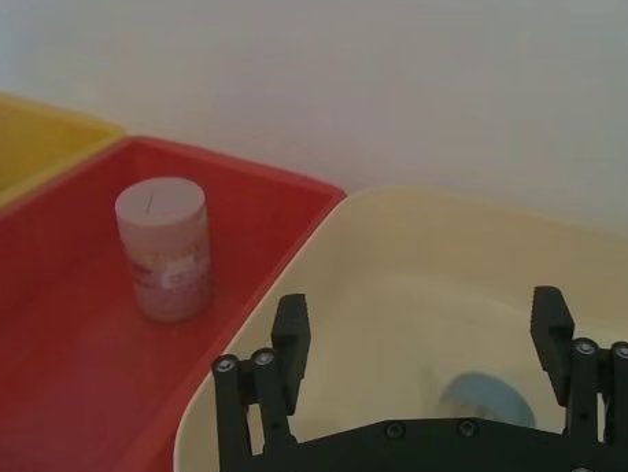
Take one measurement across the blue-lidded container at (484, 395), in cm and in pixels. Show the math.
True span ≈ 5.0 cm
Opposite edges: (443, 390), (527, 403)
Span in the image = √((527 − 443)² + (403 − 390)²) = 85 px
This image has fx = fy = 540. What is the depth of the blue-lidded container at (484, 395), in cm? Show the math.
Depth = focal length × true span / span in the image = 540 × 5.0 / 85 = 31.8 cm
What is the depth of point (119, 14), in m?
0.438
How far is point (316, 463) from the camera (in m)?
0.105
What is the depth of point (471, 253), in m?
0.381
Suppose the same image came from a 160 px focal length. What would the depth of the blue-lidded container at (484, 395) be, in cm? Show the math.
Depth = focal length × true span / span in the image = 160 × 5.0 / 85 = 9.4 cm
